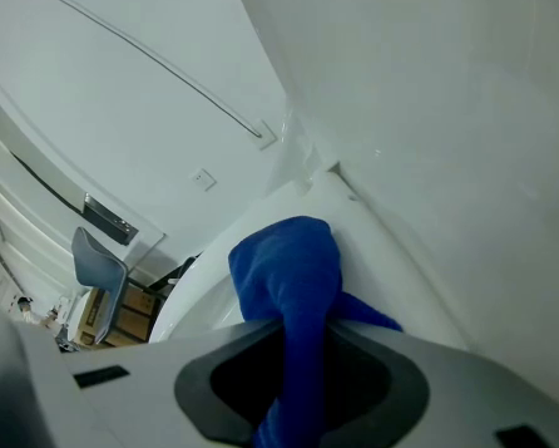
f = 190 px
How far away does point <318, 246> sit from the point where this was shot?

Roughly 11.5 centimeters.

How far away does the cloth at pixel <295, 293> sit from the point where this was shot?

Roughly 10.0 centimeters.

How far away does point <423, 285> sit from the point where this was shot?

Roughly 7.8 centimeters.

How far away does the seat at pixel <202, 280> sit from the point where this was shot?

Roughly 27.9 centimeters.

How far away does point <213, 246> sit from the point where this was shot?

Roughly 30.6 centimeters.

